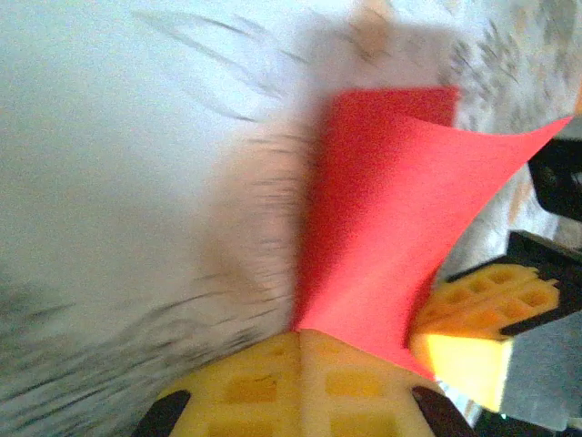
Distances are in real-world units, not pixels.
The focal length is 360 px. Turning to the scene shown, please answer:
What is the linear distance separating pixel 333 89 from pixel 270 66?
0.020m

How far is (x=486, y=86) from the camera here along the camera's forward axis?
0.531 ft

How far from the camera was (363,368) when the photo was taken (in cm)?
7.1

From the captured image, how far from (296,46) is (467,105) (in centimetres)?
10.8

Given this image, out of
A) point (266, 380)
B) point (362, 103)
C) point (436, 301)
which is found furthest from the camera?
point (436, 301)

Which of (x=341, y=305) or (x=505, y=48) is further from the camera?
(x=505, y=48)

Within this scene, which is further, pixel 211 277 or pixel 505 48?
pixel 505 48

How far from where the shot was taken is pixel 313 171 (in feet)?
0.279

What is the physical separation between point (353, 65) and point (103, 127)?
61 millimetres

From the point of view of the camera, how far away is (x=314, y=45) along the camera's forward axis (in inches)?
2.96

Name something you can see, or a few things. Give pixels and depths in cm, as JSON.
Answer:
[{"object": "red sheet", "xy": [382, 228], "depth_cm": 10.6}]

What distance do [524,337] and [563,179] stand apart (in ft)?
0.247

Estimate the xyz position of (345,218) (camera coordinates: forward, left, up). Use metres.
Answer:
(0.093, -0.013, 0.000)

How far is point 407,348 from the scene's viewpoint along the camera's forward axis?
0.162 m

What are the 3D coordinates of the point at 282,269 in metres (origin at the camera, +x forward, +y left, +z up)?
(0.085, 0.003, -0.012)

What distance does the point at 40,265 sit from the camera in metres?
0.048

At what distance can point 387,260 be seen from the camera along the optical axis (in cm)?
11.8

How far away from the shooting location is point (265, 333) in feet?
0.282
